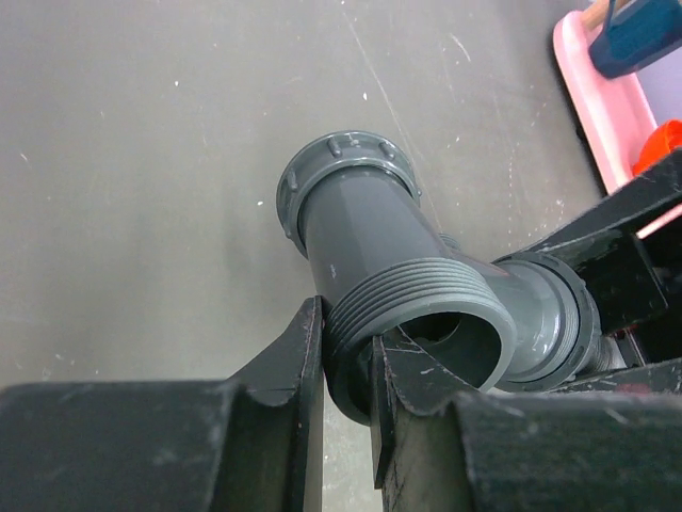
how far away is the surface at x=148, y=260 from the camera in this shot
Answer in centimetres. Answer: approx. 26.1 centimetres
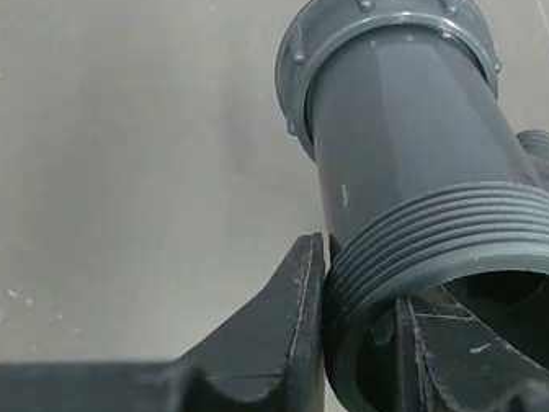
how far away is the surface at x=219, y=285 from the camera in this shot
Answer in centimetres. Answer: approx. 29.9 centimetres
